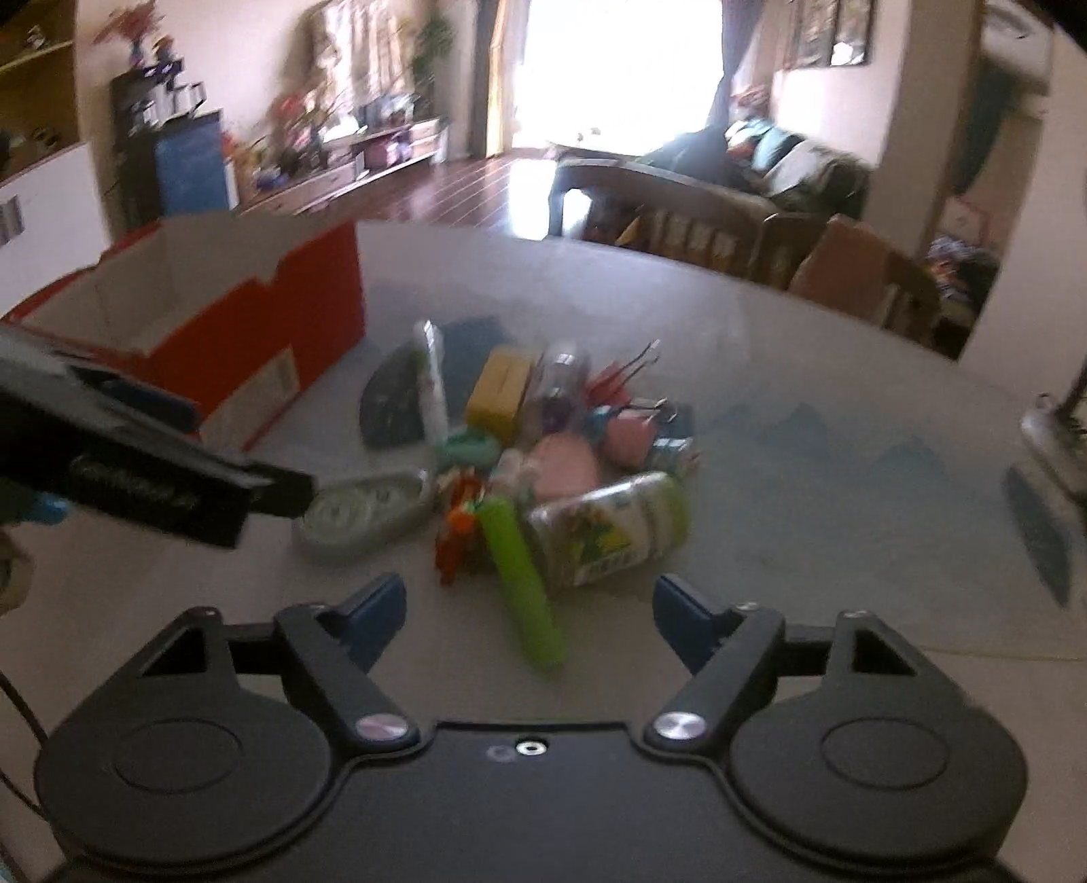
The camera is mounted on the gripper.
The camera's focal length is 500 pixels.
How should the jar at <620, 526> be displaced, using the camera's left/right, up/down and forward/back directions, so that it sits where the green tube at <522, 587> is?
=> 4.7 cm to the left / 2.8 cm down / 0.6 cm back.
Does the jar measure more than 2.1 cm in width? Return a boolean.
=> True
